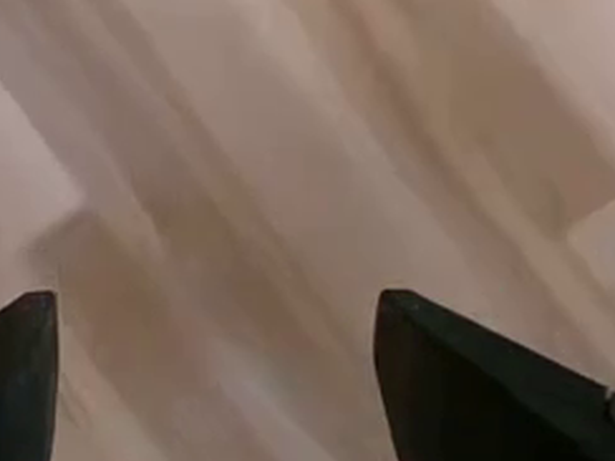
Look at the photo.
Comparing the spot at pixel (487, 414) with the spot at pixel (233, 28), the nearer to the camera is the spot at pixel (487, 414).
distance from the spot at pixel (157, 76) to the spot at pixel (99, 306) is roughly 8.7 cm
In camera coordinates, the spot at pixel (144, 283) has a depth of 29.6 cm.
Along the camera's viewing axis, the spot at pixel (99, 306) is 29.3 cm out.
